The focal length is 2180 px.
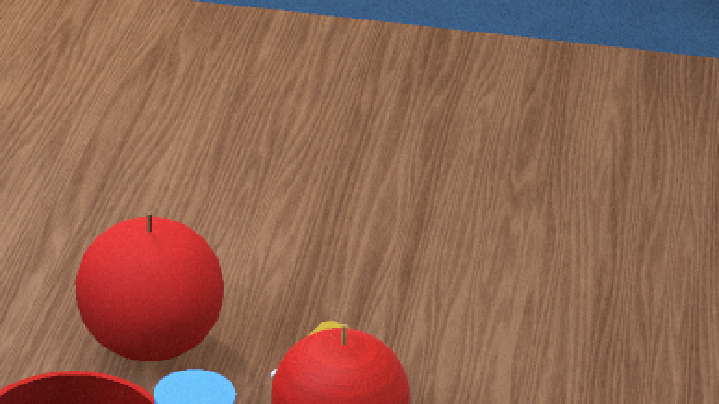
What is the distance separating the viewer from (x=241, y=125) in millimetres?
1302

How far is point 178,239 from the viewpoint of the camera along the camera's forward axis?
106.5 centimetres

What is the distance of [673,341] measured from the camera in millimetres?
1128

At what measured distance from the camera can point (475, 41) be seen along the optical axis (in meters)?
1.410

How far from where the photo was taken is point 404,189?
1246 millimetres
